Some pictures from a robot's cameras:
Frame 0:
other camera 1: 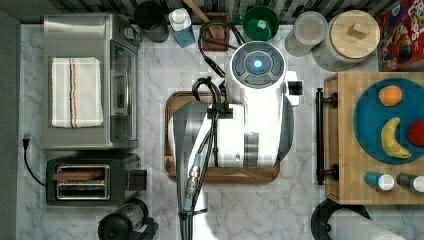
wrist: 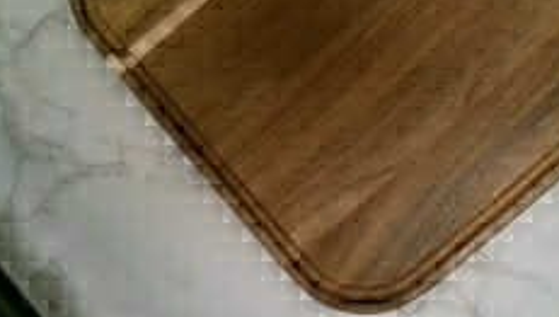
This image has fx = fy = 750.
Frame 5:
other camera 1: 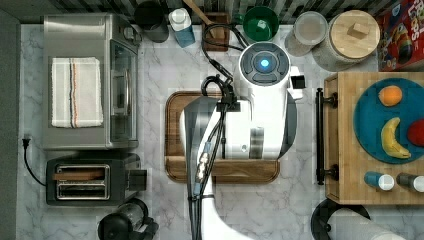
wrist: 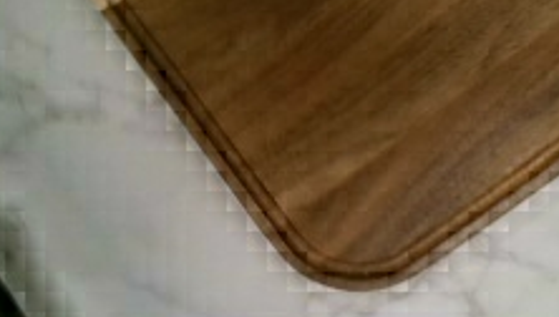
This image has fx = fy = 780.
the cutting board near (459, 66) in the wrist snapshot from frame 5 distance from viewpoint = 41 cm
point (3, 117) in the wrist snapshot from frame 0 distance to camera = 50 cm
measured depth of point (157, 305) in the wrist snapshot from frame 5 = 45 cm
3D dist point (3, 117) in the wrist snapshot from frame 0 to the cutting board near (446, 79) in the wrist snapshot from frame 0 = 29 cm
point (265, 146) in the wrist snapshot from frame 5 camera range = 43 cm
